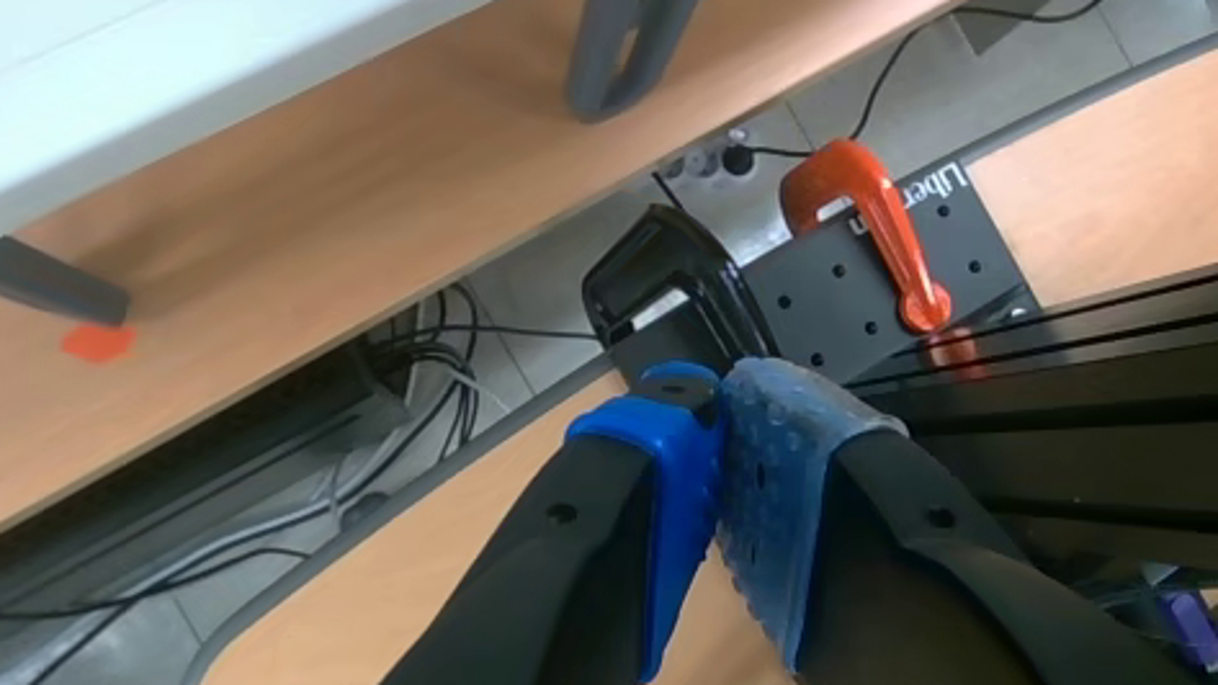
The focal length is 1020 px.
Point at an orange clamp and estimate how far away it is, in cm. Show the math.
Position in the image: (840, 171)
Edges: (803, 163), (950, 310)
Size in pixels = √((950 - 803)² + (310 - 163)²) = 208 px
True size ≈ 10.1 cm
Distance = focal length × true size / size in pixels = 1020 × 10.1 / 208 = 49.5 cm
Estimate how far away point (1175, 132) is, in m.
0.506
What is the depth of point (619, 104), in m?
0.454
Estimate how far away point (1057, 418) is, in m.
0.280
